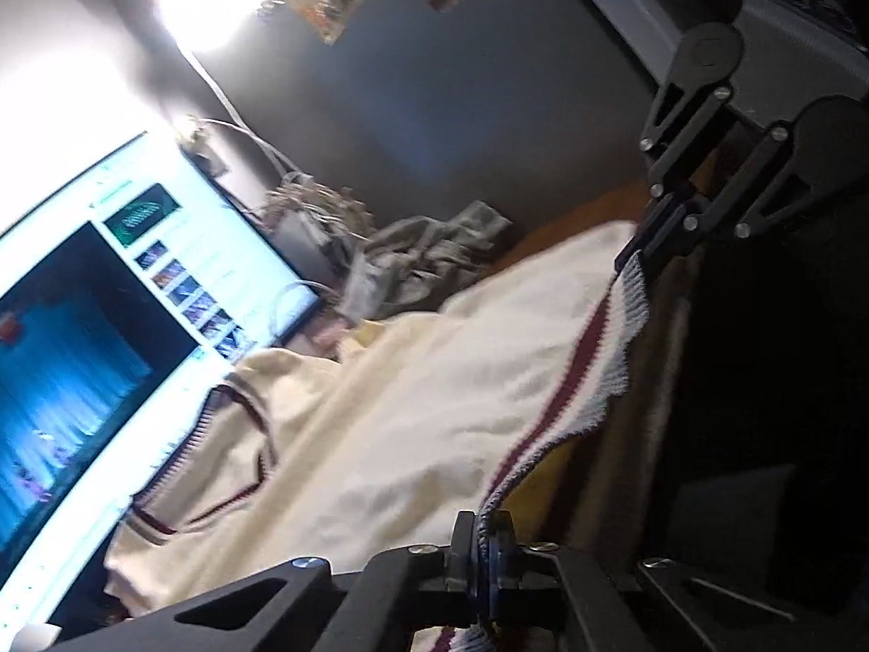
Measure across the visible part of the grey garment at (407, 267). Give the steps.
True size ≈ 18.2 cm
Endpoints: (345, 283), (496, 245)
Size in pixels = √((496 − 345)² + (283 − 245)²) = 156 px
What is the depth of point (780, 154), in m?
0.182
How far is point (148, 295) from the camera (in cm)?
50.0
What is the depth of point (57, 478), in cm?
39.9
